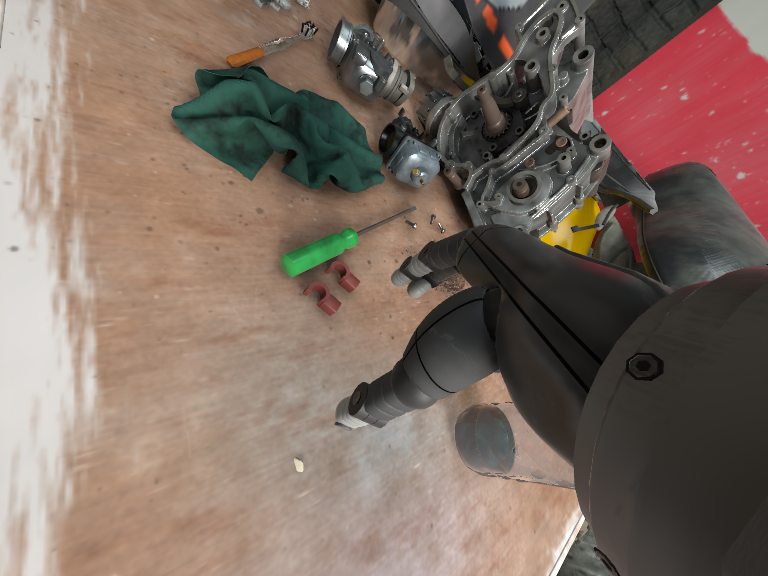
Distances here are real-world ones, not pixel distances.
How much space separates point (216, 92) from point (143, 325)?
0.188 metres

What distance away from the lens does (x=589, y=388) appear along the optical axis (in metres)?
0.046

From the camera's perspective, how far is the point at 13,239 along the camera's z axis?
14.0cm

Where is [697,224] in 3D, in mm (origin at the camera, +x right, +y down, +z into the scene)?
(678, -137, 586)

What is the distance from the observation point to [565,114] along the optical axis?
0.333m

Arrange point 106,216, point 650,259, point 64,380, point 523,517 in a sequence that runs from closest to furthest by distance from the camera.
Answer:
1. point 64,380
2. point 106,216
3. point 523,517
4. point 650,259

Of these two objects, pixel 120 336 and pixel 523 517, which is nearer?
pixel 120 336

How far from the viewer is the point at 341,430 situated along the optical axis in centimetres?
20.0

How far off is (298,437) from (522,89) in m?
0.482

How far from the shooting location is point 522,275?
69 millimetres

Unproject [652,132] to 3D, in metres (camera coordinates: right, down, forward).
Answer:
(0.974, -0.564, 0.983)

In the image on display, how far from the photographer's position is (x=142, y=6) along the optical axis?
0.770 feet

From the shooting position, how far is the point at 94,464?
0.128 meters

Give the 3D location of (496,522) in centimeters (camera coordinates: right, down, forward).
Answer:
(10.4, 21.7, 25.1)

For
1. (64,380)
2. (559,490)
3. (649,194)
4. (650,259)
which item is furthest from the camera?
(649,194)

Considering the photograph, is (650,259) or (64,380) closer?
(64,380)

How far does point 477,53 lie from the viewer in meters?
0.571

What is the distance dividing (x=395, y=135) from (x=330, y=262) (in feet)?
0.630

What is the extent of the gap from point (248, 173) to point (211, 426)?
0.195 meters

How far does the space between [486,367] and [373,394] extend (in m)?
0.047

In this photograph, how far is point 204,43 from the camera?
259 mm

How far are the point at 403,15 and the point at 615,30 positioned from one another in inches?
43.78
